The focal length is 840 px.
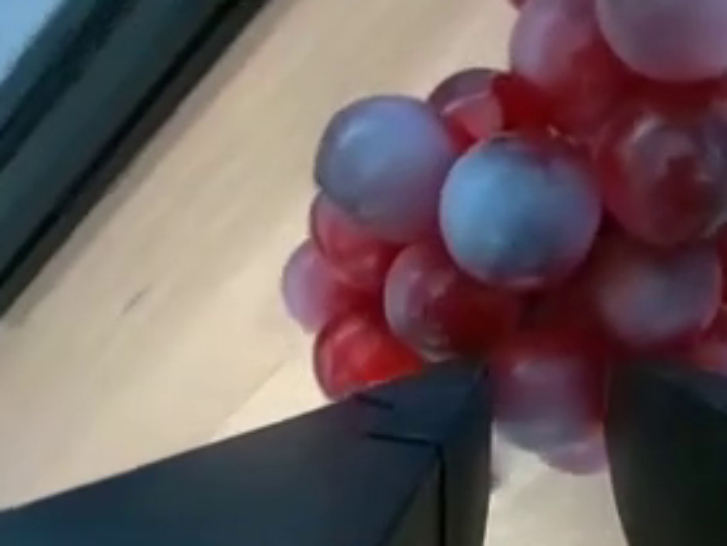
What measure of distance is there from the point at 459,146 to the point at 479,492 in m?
0.042

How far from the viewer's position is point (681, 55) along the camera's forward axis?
8.3 centimetres

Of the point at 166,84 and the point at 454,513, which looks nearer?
the point at 454,513

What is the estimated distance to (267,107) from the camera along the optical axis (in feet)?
0.526

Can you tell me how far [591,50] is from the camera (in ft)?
0.300

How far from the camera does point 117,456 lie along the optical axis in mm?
180

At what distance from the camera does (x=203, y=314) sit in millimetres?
169

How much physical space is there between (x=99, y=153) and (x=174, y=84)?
21 millimetres

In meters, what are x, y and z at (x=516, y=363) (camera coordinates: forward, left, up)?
(0.101, -0.019, -0.011)

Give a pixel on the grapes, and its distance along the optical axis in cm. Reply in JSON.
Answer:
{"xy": [609, 143], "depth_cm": 9.0}

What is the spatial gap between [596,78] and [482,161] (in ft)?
0.053

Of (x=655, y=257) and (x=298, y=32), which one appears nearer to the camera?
(x=655, y=257)

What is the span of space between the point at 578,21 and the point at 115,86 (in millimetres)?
96

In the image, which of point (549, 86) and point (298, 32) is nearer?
point (549, 86)

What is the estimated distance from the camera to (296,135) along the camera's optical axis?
0.518 feet

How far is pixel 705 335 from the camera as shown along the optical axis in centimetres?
10.1

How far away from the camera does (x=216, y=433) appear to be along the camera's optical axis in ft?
0.554

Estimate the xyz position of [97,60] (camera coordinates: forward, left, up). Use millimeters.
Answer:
(158, 47, 38)
